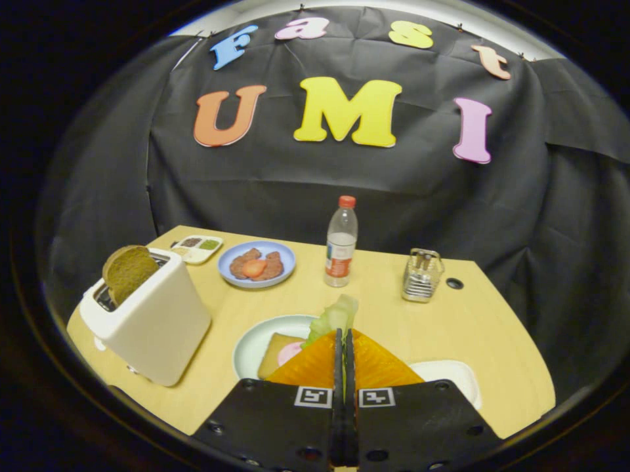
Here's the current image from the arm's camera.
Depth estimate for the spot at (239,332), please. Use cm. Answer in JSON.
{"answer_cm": 33.6}

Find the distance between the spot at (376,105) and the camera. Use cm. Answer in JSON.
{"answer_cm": 58.8}

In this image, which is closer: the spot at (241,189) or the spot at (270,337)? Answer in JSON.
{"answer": "spot at (270,337)"}

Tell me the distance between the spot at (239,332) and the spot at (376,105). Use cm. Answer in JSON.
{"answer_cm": 85.0}

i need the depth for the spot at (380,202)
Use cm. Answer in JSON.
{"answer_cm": 73.5}

